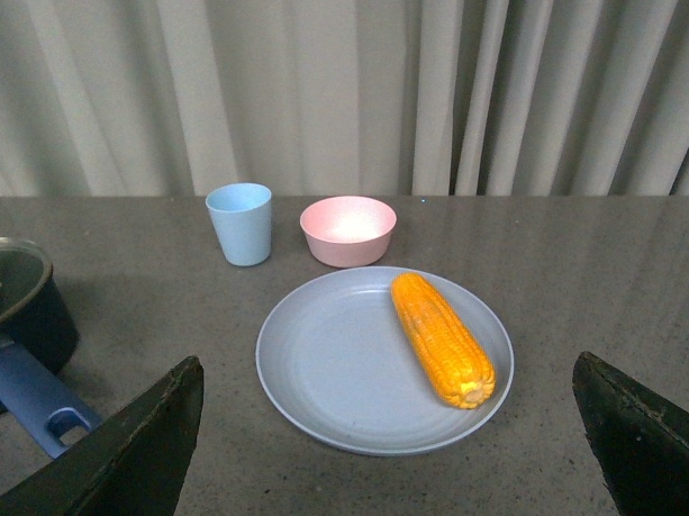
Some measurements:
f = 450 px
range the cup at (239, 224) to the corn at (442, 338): 0.264 meters
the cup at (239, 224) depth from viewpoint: 0.508 meters
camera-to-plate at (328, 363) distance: 0.405 meters
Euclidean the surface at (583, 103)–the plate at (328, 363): 0.552 meters
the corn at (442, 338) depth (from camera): 0.370 meters
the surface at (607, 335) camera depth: 0.439 meters
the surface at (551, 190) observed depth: 0.726 meters
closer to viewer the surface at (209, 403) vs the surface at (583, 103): the surface at (209, 403)
